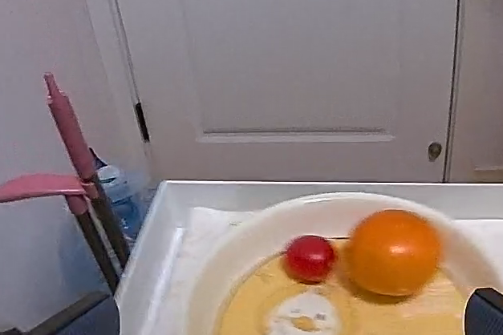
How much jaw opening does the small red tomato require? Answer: Approximately 0.032 m.
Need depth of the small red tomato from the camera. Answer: Approximately 0.376 m.
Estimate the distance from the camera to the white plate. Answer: Approximately 0.349 m.
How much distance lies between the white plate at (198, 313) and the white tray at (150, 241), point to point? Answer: Approximately 0.067 m.
